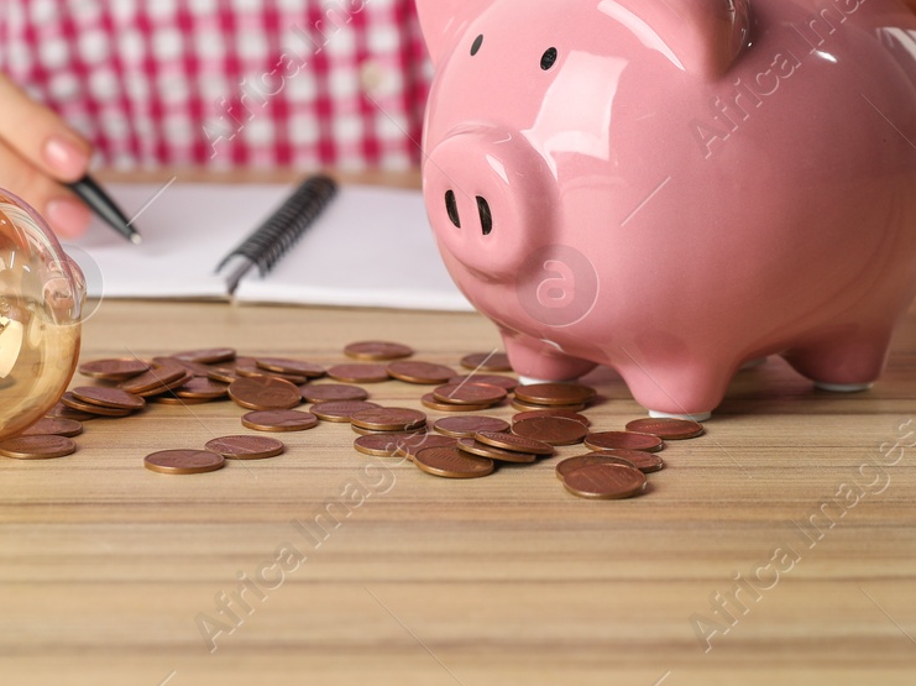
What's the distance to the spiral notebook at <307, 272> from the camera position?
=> around 0.71 m
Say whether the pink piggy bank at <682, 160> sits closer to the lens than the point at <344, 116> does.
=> yes
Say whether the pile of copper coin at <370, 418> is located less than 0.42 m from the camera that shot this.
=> no
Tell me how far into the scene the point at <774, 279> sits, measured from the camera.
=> around 0.56 m
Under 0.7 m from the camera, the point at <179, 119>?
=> no
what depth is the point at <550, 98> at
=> around 0.56 m
